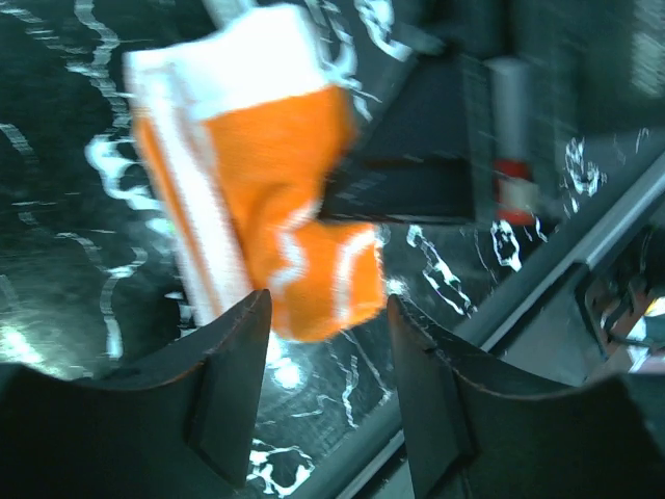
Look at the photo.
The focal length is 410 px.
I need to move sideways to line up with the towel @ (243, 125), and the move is 3.3 centimetres to the left.
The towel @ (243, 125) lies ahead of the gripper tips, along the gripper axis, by 5.4 centimetres.
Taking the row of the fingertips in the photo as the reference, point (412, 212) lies above it.
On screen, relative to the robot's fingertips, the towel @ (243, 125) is higher.
